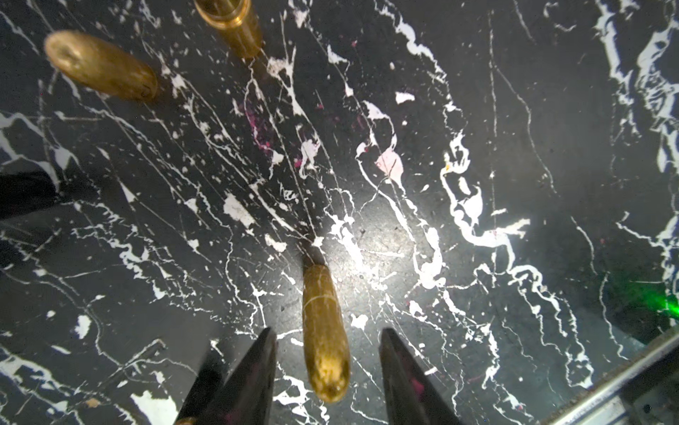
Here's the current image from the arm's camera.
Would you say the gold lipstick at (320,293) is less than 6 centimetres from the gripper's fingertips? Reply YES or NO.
YES
